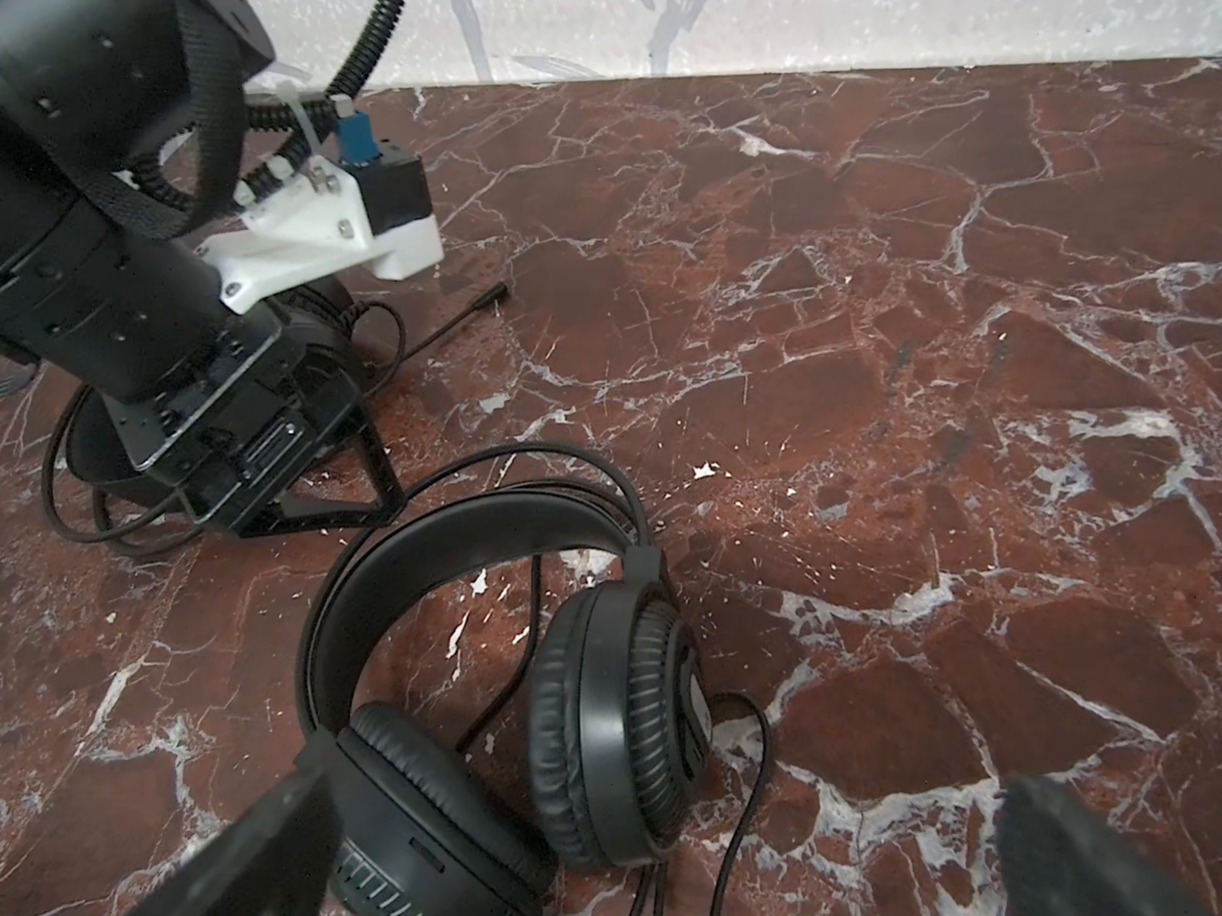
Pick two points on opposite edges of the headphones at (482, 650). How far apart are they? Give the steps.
True size: about 18.0 cm
Opposite edges: (444, 505), (547, 893)
Size in the image = sqrt((547 - 444)^2 + (893 - 505)^2) = 401 px
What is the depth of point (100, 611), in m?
0.43
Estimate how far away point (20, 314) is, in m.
0.21
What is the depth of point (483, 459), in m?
0.43
